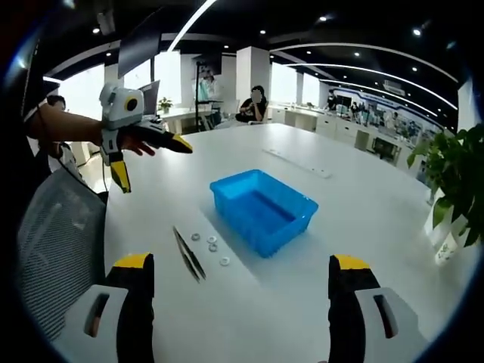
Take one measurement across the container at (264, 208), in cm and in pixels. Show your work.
Physical size ≈ 13.2 cm
Edge pixels: (233, 231), (282, 182)
Apparent size = sqrt((282 - 233)^2 + (231 - 182)^2) = 69 px
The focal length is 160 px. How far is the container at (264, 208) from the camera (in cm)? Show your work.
Depth = focal length * physical size / apparent size = 160 * 13.2 / 69 = 30.6 cm
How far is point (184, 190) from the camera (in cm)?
37.1
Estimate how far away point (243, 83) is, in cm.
355.2
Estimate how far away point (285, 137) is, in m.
0.85
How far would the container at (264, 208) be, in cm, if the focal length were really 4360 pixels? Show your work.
Depth = focal length * physical size / apparent size = 4360 * 13.2 / 69 = 834.1 cm
